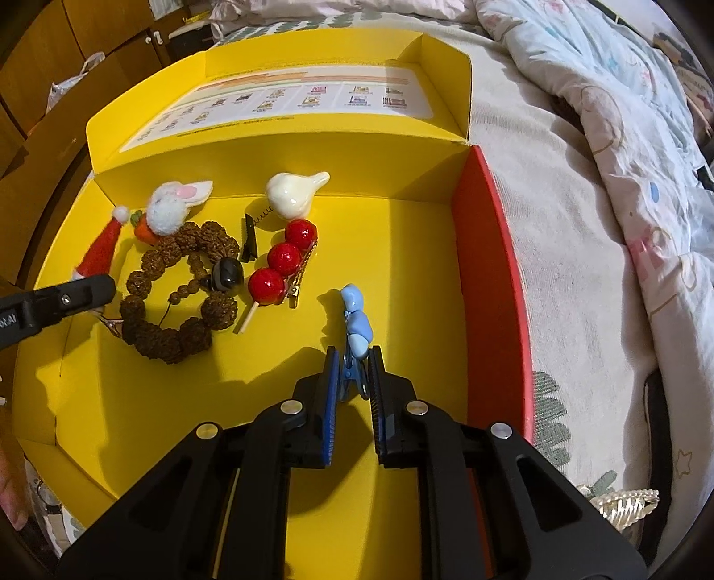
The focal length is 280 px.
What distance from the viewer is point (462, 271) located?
15.3 cm

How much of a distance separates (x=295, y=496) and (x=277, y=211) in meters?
0.15

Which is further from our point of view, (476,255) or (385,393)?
(476,255)

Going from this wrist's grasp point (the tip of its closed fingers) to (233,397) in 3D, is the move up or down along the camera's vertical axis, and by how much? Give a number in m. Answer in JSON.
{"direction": "down", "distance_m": 0.021}

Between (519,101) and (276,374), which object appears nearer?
(276,374)

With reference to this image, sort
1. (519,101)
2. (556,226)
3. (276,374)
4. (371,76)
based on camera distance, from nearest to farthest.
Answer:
(276,374), (556,226), (371,76), (519,101)

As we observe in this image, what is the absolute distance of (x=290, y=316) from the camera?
0.14 meters

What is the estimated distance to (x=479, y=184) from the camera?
0.429ft

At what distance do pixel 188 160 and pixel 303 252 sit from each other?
0.12 metres

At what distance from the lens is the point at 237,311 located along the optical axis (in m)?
0.15

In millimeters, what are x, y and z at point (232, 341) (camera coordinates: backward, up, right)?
(-140, -30, -66)

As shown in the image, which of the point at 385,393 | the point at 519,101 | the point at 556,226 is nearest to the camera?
the point at 385,393

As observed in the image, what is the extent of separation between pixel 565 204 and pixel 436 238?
0.458 feet

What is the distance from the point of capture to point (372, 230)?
170 mm

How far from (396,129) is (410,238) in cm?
6.8

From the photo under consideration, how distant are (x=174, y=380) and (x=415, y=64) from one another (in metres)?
0.41

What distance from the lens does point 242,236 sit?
0.17m

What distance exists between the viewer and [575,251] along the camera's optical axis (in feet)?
0.53

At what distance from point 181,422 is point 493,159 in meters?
0.29

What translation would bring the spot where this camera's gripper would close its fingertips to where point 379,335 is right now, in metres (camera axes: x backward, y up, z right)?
(-0.011, 0.012, 0.013)

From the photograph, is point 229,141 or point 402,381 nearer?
point 402,381

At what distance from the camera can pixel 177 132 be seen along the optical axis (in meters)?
0.17

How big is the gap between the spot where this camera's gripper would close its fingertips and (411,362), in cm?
2.9

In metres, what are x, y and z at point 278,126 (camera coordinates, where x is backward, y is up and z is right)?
(-0.150, 0.102, -0.047)

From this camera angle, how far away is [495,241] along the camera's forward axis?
11.2cm

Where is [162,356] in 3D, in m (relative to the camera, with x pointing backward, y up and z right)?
(-0.121, -0.038, -0.103)

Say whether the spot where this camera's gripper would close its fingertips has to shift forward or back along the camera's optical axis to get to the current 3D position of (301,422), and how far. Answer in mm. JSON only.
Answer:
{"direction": "back", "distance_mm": 57}
